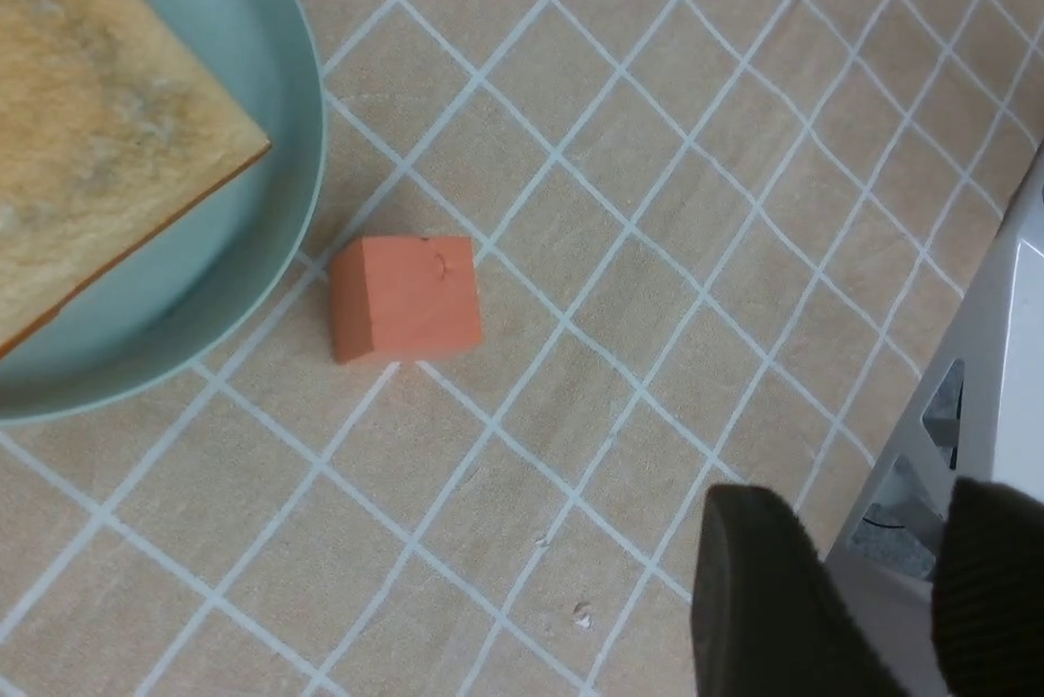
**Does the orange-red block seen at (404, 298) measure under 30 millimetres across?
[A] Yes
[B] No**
[B]

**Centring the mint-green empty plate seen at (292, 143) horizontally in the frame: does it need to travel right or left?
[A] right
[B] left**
[A]

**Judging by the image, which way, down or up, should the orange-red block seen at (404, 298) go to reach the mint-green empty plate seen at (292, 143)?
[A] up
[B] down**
[A]

